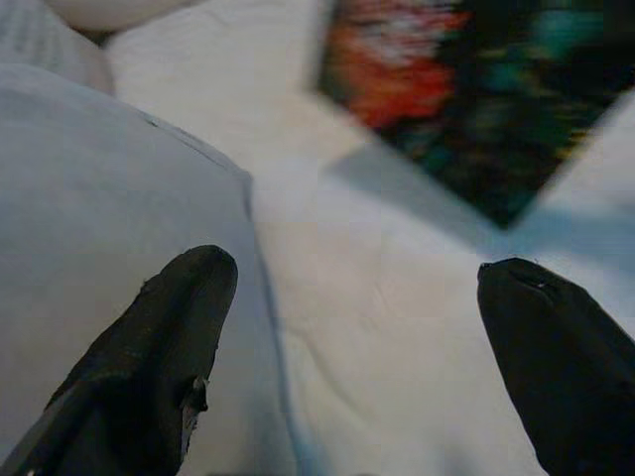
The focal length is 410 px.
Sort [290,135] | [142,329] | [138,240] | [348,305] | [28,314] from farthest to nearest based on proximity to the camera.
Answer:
[290,135], [348,305], [138,240], [28,314], [142,329]

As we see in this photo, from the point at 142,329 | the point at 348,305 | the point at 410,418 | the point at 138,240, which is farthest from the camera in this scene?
the point at 348,305

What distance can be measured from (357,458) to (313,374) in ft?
0.21

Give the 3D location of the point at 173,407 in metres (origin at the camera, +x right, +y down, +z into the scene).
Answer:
(-0.025, 0.028, 0.067)

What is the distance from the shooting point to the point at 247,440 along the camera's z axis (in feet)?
0.62

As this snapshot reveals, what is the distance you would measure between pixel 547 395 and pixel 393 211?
304 mm

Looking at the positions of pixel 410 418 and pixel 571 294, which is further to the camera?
pixel 410 418

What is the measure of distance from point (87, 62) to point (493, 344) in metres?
0.74

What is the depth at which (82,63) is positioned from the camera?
608 mm

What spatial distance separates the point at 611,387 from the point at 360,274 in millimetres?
277

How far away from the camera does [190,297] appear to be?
0.250ft

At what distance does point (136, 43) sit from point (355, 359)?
887 mm

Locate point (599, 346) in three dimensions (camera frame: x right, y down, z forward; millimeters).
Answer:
(46, 17, 66)

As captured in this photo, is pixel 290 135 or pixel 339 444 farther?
pixel 290 135

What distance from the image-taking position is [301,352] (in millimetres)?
310

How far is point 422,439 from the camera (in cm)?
25.5

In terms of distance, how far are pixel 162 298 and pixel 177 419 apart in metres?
0.02

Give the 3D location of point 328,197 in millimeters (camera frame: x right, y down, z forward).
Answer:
(8, -42, 407)

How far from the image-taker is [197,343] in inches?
3.08

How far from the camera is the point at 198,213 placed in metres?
0.25

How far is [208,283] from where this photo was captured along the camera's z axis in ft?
0.28

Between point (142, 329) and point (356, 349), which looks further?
point (356, 349)

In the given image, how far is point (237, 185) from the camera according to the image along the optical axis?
1.075ft
